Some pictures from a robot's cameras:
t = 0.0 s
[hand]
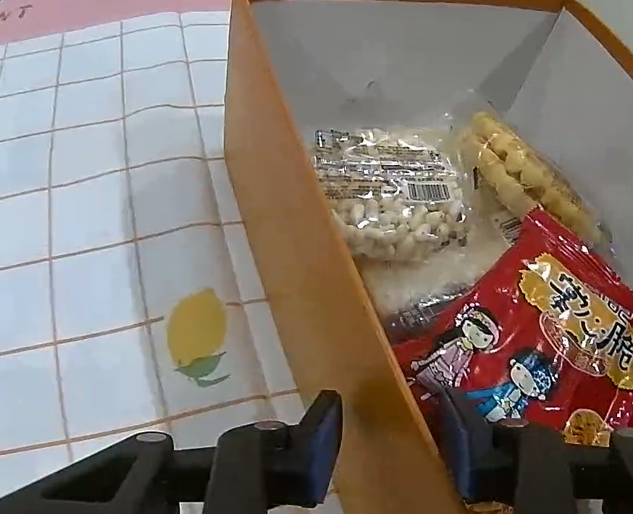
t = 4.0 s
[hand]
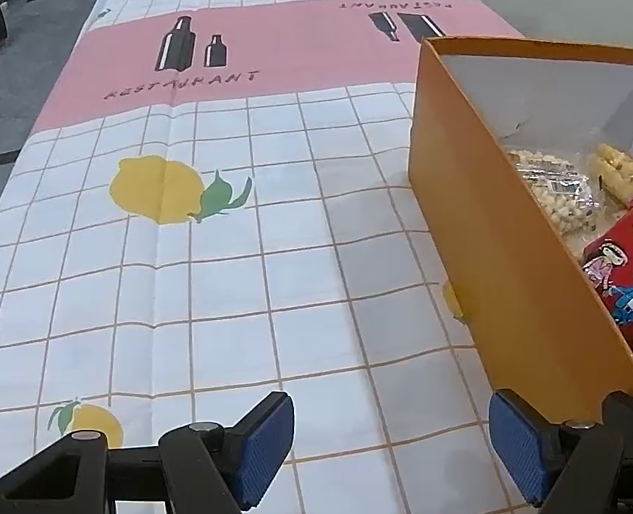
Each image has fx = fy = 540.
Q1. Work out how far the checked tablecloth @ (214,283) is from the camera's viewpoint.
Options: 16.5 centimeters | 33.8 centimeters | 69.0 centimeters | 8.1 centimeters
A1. 33.8 centimeters

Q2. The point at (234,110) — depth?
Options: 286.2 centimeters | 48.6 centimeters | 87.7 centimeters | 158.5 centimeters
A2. 48.6 centimeters

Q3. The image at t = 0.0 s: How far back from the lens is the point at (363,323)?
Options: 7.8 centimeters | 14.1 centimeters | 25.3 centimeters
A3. 14.1 centimeters

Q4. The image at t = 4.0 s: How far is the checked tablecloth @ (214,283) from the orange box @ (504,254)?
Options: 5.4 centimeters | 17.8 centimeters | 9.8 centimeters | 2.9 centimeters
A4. 17.8 centimeters

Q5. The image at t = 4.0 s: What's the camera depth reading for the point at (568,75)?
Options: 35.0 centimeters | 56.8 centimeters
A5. 35.0 centimeters

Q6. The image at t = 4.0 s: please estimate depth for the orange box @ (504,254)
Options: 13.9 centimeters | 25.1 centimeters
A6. 25.1 centimeters

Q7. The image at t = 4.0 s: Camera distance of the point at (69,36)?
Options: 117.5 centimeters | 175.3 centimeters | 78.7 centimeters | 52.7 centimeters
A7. 175.3 centimeters

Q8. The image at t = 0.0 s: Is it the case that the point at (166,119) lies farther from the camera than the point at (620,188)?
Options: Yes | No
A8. Yes

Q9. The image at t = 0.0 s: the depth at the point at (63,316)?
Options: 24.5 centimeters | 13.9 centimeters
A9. 24.5 centimeters

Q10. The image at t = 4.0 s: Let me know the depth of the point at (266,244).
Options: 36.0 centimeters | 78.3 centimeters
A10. 36.0 centimeters

